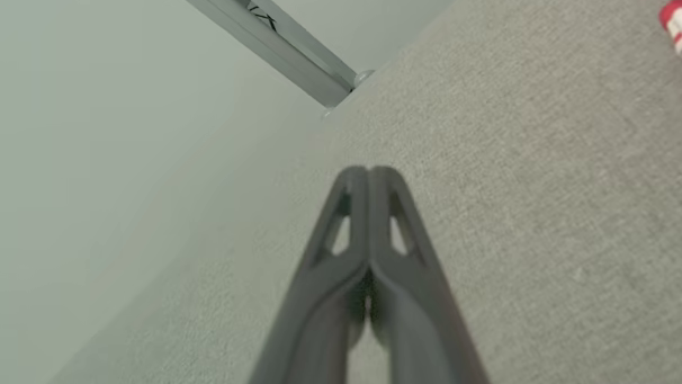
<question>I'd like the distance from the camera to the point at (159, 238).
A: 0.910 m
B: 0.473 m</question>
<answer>A</answer>
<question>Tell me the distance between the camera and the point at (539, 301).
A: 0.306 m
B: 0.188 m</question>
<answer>B</answer>
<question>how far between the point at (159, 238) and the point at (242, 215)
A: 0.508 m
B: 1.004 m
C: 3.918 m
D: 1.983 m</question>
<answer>A</answer>
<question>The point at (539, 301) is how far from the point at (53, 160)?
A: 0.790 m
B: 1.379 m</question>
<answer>A</answer>
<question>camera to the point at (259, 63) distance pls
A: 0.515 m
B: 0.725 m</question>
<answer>B</answer>
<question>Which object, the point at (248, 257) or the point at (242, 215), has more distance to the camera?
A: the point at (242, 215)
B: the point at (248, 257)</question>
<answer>A</answer>
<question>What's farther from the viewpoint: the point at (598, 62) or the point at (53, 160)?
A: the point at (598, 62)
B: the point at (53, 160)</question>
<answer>B</answer>
